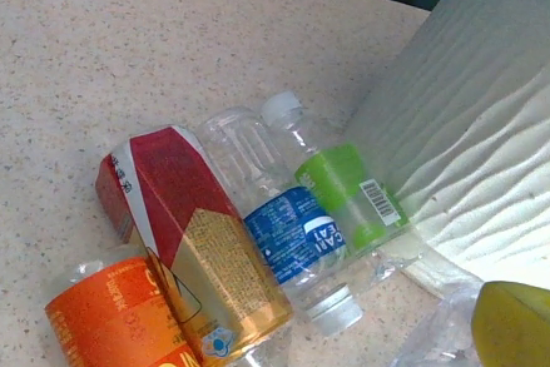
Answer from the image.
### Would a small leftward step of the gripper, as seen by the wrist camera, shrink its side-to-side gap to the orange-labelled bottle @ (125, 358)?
yes

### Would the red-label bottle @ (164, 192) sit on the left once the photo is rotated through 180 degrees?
no

